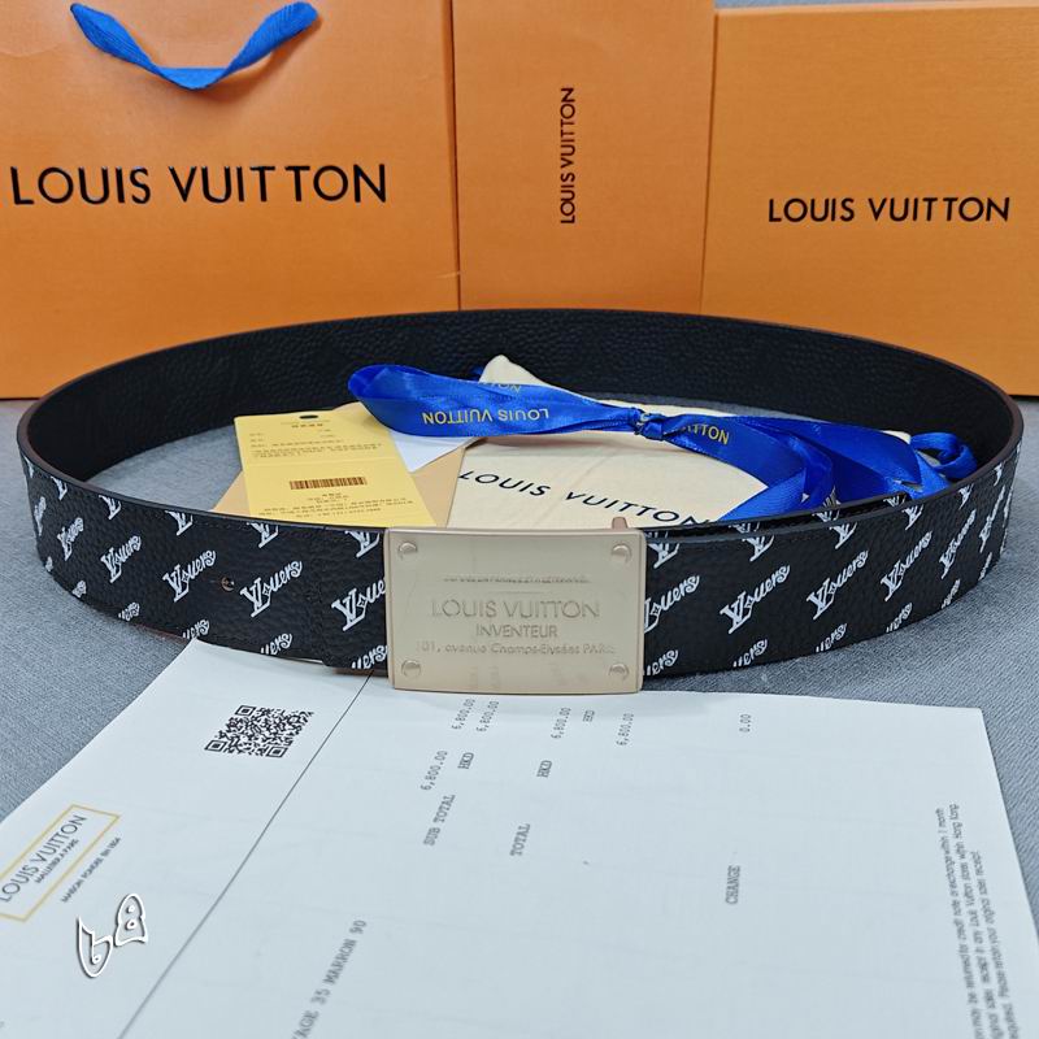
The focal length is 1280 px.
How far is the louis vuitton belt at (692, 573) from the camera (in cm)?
46.3
